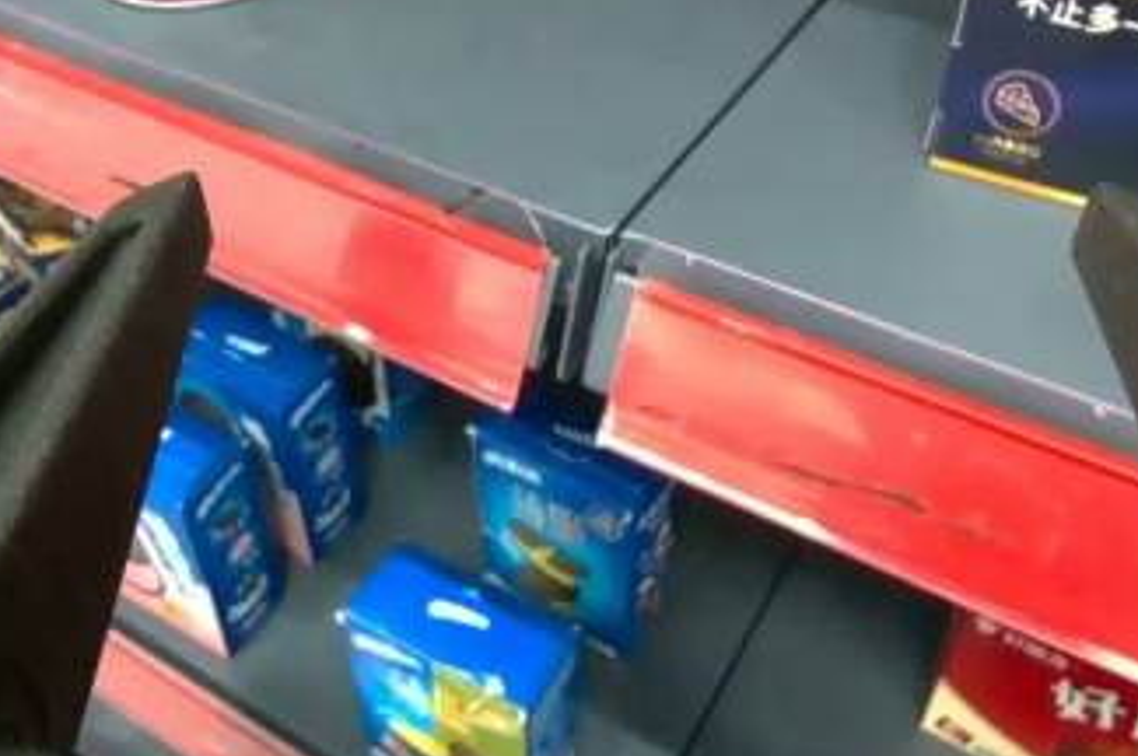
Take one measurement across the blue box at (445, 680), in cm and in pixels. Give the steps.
True size ≈ 12.5 cm
Edge pixels: (343, 627), (572, 748)
Apparent size = sqrt((572 - 343)^2 + (748 - 627)^2) = 259 px
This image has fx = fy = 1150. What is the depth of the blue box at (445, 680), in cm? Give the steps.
Depth = focal length * true size / apparent size = 1150 * 12.5 / 259 = 55.5 cm
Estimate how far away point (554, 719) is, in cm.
52.9
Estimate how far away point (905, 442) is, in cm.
24.7
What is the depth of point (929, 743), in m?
0.602
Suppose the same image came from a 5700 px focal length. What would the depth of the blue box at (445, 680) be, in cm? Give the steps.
Depth = focal length * true size / apparent size = 5700 * 12.5 / 259 = 275.1 cm
